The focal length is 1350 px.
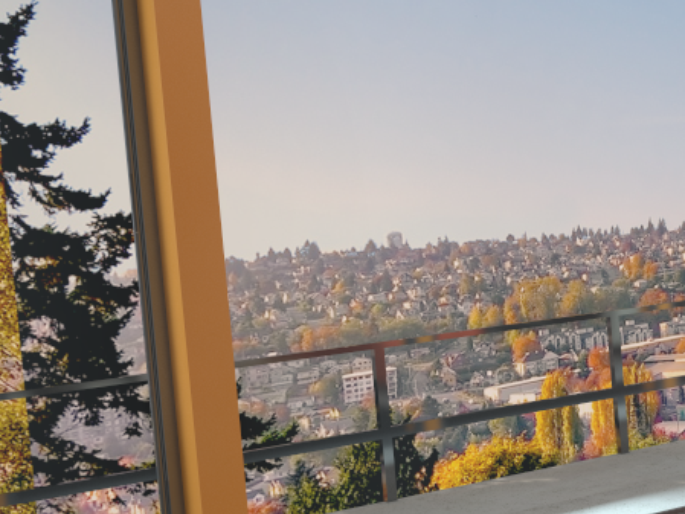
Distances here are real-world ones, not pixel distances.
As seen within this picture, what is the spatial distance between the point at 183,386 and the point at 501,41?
6.74 ft

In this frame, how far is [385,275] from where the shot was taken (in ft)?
17.9

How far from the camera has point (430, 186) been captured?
18.2 feet

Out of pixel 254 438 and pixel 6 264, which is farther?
pixel 254 438

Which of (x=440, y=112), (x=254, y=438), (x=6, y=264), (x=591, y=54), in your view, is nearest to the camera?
(x=6, y=264)

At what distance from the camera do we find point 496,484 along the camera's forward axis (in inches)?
223

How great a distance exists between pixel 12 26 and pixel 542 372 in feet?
8.55

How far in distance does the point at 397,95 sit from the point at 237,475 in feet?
5.50

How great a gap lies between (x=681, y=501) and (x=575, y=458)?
25.9 inches

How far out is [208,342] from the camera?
4.86 meters

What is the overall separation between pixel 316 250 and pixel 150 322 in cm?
74

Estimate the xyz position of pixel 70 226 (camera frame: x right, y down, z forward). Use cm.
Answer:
(-96, -11, 484)

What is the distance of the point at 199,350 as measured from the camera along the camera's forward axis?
484cm

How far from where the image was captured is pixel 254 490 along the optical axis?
16.9ft

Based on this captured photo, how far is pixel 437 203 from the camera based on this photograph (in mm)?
5572

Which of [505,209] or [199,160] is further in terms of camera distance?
[505,209]

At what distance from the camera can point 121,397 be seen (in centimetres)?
491

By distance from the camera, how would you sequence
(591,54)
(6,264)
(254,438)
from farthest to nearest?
1. (591,54)
2. (254,438)
3. (6,264)

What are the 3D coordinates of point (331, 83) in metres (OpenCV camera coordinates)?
(-0.04, -0.68, 5.35)

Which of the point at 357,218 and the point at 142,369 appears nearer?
the point at 142,369

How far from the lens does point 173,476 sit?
16.3 feet

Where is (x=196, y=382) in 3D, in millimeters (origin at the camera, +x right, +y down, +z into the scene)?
(-520, 446, 4835)

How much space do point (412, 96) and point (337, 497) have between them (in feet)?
5.40
